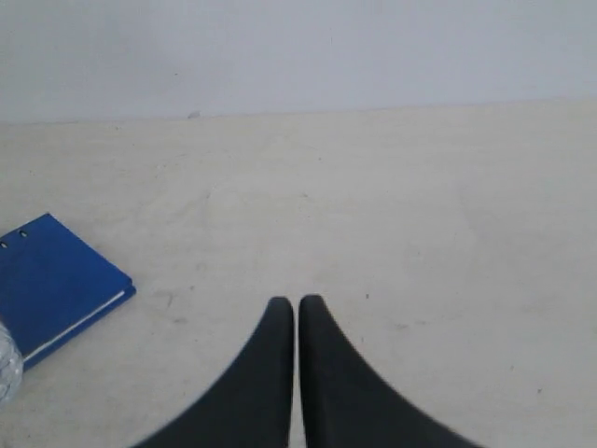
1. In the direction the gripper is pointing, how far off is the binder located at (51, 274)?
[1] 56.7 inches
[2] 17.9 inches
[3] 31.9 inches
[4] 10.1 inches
[4]
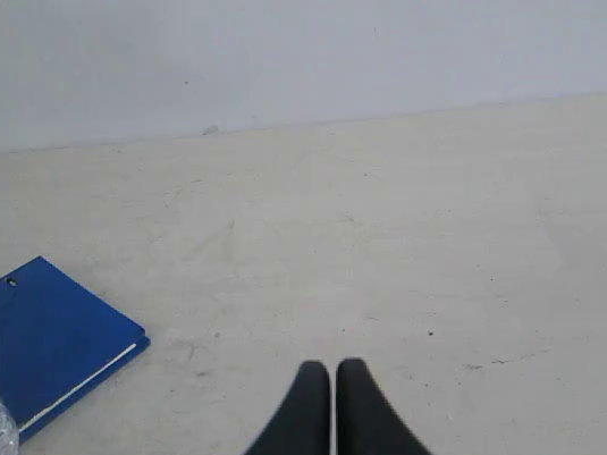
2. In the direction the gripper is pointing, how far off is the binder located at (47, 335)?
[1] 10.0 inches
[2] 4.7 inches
[1]
